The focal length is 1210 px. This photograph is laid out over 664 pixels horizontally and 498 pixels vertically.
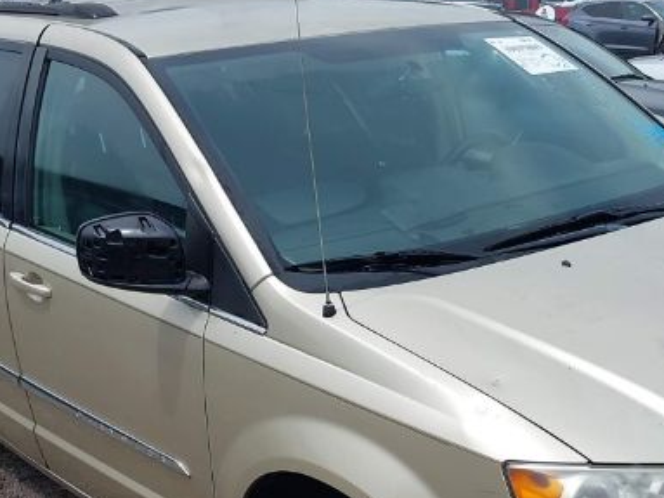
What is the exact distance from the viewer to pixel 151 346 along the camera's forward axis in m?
3.39

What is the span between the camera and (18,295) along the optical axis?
4.01 m

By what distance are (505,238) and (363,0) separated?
58.6 inches

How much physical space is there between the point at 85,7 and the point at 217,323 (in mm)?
1474

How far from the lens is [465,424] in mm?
2549

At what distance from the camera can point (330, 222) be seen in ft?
10.7

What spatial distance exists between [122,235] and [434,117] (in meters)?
1.08

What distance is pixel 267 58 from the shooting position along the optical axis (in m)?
3.70

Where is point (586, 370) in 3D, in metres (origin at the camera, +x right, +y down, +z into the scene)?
(0.57, 0.27, 2.66)

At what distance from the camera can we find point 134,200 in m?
3.55

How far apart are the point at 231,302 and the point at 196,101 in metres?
0.65

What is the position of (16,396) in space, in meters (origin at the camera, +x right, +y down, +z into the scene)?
(-1.09, 0.51, 4.25)

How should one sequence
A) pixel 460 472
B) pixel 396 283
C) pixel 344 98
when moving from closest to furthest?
pixel 460 472 → pixel 396 283 → pixel 344 98

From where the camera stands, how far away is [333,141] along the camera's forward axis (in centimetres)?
350

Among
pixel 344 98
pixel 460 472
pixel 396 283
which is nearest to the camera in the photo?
pixel 460 472

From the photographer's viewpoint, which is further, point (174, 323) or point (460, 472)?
point (174, 323)

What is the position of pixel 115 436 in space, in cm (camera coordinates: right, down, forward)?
(-65, 57, 367)

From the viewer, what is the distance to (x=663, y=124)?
4.21 m

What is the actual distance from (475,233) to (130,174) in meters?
1.02

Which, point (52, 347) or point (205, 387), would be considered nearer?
point (205, 387)

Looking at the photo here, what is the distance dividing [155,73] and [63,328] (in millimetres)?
848

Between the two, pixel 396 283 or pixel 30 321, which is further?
pixel 30 321

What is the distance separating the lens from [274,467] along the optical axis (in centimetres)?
297
